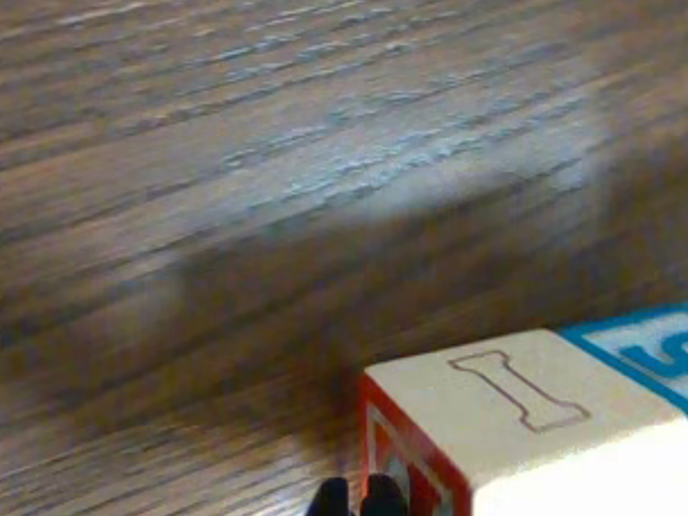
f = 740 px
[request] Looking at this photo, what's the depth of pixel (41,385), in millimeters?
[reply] 81 millimeters
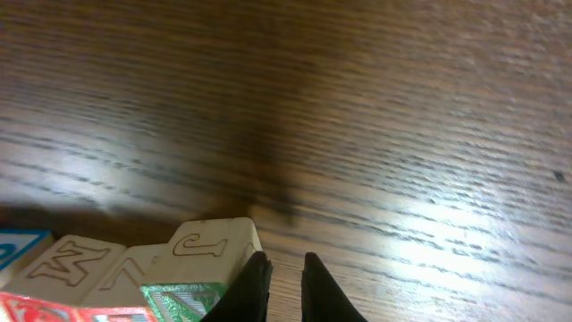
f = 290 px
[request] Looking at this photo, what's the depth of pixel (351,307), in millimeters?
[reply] 60 millimeters
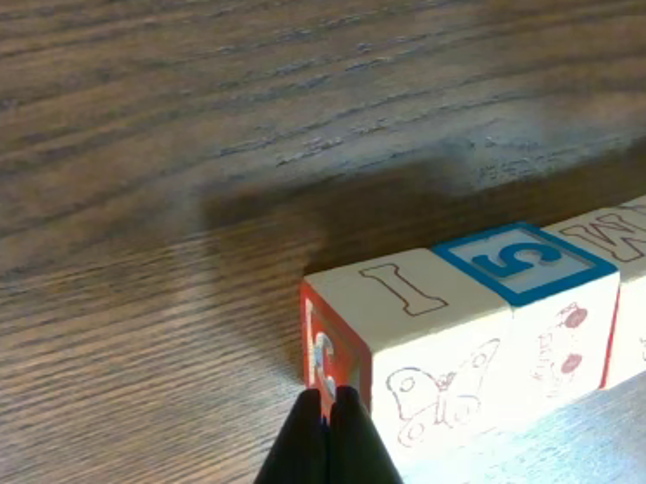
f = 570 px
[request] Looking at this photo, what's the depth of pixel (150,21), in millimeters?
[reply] 88 millimeters
